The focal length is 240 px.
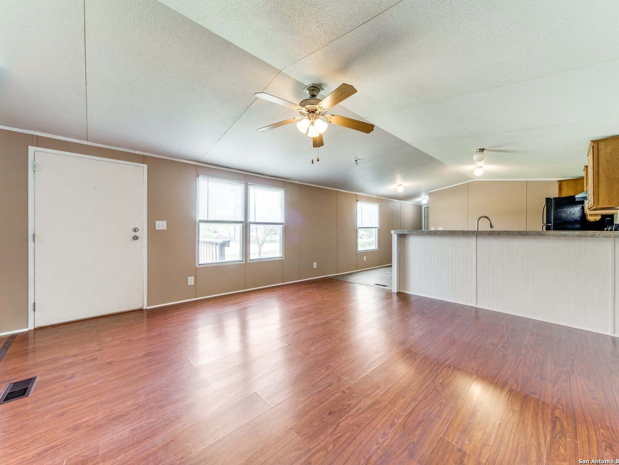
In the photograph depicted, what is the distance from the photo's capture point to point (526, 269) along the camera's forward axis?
2851 mm

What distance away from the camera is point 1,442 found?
1.37m

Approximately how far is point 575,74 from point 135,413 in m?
3.61

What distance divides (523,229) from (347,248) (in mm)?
4173

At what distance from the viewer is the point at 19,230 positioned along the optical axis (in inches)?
112

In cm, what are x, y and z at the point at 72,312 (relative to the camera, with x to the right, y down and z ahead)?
(-283, 96, 313)

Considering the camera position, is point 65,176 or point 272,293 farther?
point 272,293

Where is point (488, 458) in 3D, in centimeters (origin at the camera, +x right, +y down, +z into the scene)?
(85, 107, 110)

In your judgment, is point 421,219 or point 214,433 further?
point 421,219

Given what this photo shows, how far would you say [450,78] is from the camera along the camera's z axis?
1.81m

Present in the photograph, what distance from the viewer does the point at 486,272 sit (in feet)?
10.4

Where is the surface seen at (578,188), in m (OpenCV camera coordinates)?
(5.37, -0.87, 4.52)

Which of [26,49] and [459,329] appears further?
[459,329]

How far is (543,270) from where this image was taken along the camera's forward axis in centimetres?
273

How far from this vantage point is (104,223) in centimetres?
330

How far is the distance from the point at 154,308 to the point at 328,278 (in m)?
3.35

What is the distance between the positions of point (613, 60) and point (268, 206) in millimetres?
4401

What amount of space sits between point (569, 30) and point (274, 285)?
15.6 ft

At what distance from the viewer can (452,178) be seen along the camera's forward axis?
581 centimetres

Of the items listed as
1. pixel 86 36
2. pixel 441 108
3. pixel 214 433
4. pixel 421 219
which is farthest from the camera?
pixel 421 219

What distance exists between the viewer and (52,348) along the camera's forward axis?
2455mm

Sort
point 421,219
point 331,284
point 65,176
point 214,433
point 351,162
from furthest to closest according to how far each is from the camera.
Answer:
point 421,219, point 331,284, point 351,162, point 65,176, point 214,433

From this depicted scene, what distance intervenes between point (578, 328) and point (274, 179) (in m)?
4.83
